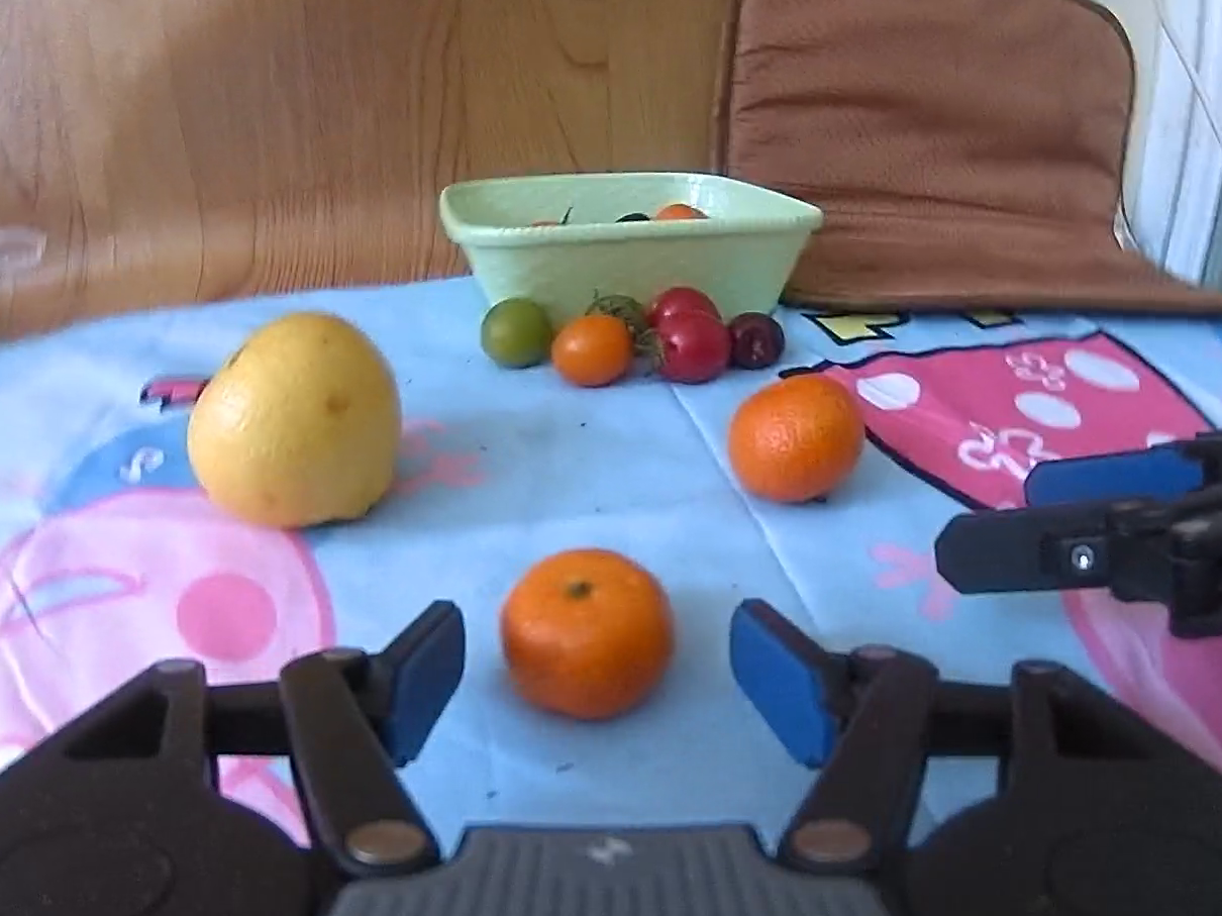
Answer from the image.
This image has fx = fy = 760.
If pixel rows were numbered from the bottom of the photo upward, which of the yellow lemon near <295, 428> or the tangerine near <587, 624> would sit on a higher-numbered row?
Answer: the yellow lemon
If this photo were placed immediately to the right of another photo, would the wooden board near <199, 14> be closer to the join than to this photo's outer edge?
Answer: yes
